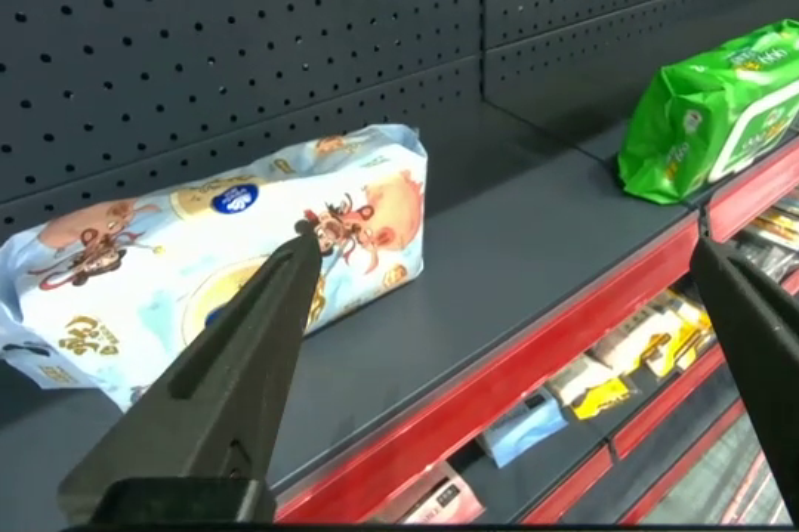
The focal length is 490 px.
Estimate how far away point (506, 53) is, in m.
0.593
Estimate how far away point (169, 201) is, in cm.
25.5
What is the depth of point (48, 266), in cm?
23.5
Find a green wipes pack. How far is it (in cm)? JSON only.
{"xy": [721, 101], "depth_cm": 35.1}
